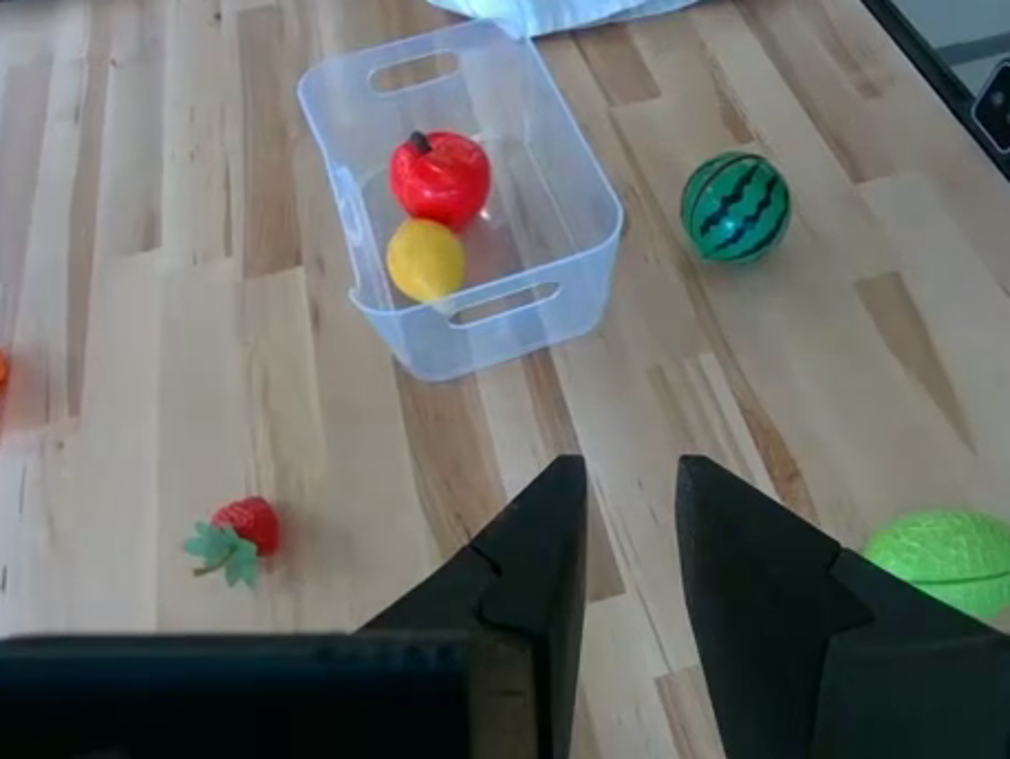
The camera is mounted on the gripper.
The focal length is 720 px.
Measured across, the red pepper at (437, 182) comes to 5.7 cm.
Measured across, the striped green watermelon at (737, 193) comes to 6.0 cm.
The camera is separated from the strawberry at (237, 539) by 33.2 cm.
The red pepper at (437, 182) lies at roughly 40.6 cm from the camera.
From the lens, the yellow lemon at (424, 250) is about 39.0 cm away.
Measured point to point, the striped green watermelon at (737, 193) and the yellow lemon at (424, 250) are 17.5 cm apart.
